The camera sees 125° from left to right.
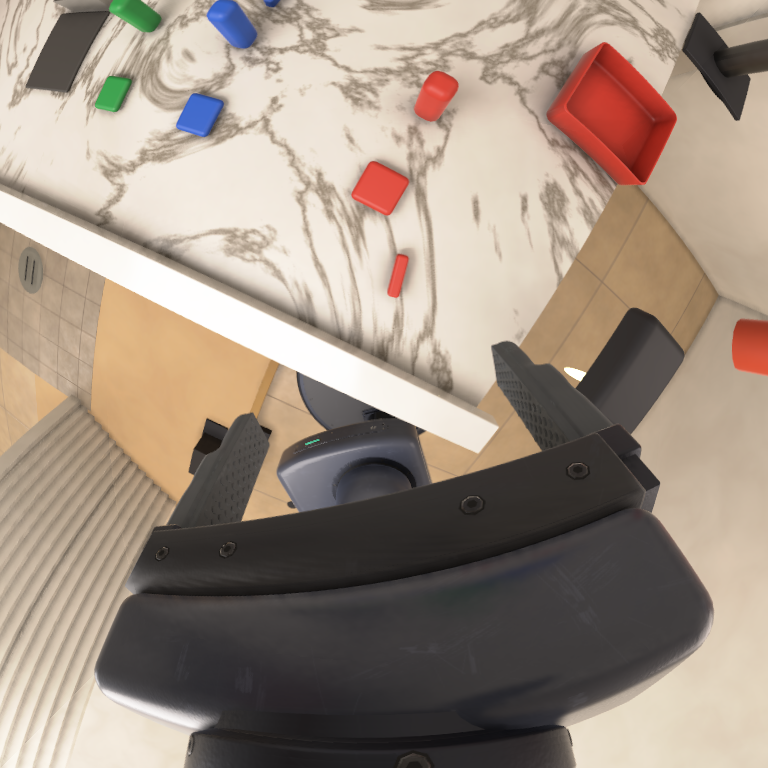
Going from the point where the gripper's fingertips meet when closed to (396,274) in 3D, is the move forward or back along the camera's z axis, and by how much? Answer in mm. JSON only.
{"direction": "forward", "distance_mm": 220}

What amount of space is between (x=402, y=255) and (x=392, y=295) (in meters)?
0.047

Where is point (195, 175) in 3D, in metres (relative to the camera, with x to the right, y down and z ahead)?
(-0.223, -0.247, 0.325)

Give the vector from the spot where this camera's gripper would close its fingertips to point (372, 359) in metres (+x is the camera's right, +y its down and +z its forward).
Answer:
(-0.009, -0.036, 0.267)

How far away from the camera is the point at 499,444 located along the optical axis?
66.68 inches

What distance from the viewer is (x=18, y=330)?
1260 millimetres

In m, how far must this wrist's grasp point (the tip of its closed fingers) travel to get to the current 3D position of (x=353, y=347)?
0.275

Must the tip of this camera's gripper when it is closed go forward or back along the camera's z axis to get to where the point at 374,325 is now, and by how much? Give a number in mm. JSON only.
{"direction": "forward", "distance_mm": 263}

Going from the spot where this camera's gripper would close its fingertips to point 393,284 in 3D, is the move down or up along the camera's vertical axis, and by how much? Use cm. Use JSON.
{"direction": "up", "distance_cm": 11.7}

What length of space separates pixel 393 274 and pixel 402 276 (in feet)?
0.033

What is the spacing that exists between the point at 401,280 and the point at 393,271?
1.3cm

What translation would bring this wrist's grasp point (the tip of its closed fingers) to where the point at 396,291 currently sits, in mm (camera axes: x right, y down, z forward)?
(19, -110, 228)

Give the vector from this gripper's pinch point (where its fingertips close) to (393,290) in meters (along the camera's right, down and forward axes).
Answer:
(0.016, -0.110, 0.228)

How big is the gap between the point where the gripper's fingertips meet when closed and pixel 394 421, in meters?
0.510

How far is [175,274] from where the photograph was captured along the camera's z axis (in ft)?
1.146

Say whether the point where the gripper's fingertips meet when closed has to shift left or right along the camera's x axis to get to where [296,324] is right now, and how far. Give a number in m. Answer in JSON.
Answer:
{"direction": "left", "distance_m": 0.096}

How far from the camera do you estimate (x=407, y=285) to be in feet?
1.309

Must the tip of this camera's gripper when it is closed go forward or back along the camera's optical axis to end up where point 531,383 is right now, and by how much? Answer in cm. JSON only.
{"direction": "back", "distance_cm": 4.5}

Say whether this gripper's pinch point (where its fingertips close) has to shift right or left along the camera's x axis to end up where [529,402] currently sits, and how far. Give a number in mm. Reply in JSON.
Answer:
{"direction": "right", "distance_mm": 53}

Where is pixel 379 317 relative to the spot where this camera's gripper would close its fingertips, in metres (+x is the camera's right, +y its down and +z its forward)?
(0.000, -0.086, 0.259)
